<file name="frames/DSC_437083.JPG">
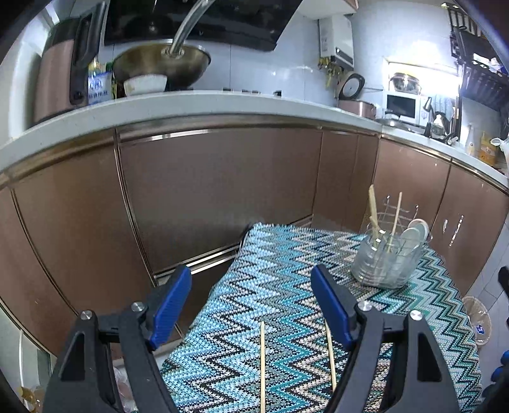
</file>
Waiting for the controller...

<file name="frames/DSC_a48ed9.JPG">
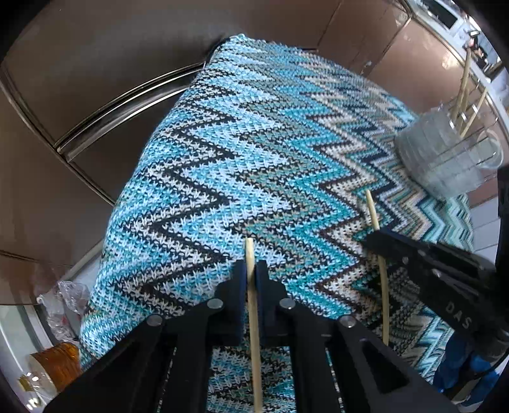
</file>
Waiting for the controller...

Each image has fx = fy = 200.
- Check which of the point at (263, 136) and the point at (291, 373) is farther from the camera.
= point at (263, 136)
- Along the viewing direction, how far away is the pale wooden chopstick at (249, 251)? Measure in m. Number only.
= 0.126
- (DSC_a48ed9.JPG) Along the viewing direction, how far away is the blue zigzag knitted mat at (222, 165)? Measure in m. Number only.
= 0.144
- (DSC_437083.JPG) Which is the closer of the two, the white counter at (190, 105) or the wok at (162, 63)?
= white counter
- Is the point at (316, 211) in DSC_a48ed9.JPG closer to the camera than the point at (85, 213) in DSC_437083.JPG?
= Yes
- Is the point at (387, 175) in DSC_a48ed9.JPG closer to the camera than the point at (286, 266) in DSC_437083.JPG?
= Yes
